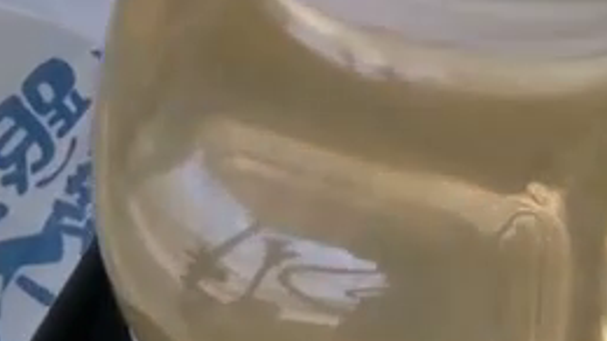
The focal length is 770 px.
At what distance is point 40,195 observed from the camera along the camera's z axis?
20.5 cm

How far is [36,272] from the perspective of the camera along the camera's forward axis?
0.670 feet

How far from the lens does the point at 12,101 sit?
19.6 centimetres

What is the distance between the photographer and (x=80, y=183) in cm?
21.4

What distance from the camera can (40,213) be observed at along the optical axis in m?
0.205

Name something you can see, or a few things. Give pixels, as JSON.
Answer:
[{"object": "bottle", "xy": [458, 232]}]

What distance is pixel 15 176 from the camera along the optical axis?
7.89 inches

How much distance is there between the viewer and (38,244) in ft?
0.672
